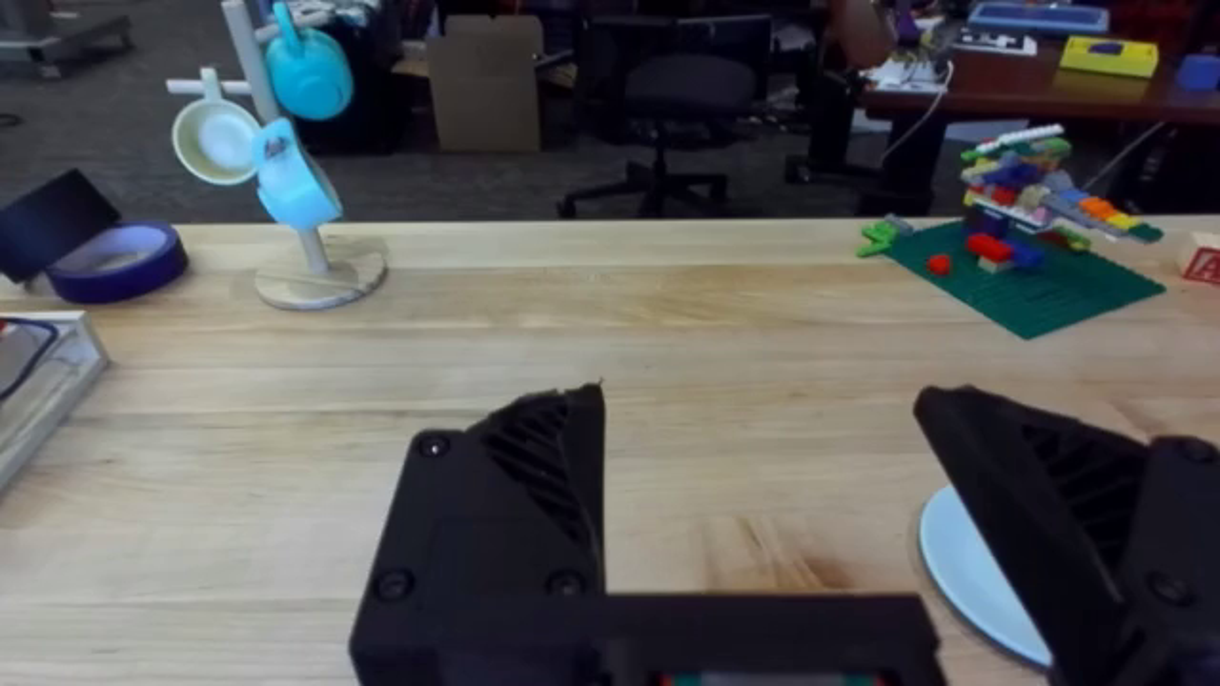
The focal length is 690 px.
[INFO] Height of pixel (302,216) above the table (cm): 8.0
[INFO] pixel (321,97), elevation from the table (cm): 15.3
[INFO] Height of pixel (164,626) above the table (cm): 0.0
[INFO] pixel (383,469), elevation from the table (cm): 0.0
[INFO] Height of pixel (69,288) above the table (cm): 1.6
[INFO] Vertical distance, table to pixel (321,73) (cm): 16.9
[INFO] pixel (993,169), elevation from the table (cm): 8.4
